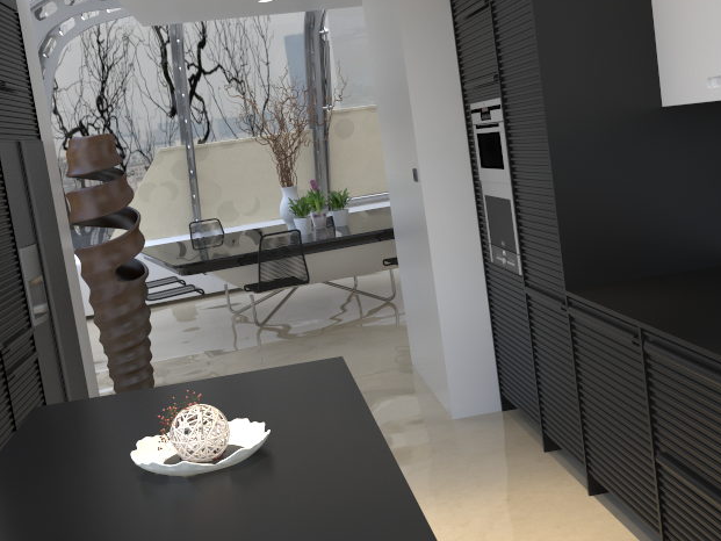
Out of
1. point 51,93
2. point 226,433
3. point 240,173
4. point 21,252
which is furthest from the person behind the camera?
point 240,173

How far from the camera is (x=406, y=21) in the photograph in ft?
17.3

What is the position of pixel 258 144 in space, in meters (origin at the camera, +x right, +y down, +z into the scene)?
(-1.19, -1.47, 12.05)

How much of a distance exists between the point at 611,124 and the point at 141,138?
8.37 meters

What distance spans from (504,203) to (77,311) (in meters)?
2.97

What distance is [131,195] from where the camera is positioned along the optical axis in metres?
7.15

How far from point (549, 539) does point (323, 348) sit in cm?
426

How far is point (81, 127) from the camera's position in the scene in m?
11.3

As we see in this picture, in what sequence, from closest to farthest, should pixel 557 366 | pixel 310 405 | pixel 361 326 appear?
pixel 310 405 < pixel 557 366 < pixel 361 326

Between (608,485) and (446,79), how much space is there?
2.35m

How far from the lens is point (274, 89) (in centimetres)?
1196

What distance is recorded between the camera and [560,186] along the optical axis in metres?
4.02

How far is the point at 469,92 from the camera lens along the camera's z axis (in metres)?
5.19

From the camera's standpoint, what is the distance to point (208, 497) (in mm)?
2207

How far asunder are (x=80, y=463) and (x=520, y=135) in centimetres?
252

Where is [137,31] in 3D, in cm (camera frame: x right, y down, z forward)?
(-238, -255, 1107)

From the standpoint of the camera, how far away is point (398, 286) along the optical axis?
10600mm

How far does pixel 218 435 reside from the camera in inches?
96.3

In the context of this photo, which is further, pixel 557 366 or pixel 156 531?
pixel 557 366

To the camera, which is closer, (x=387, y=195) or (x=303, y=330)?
(x=303, y=330)

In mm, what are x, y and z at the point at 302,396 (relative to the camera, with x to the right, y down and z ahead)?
(-167, 363, 2973)

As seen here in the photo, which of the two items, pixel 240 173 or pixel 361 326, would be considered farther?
pixel 240 173

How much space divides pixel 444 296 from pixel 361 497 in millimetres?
3436
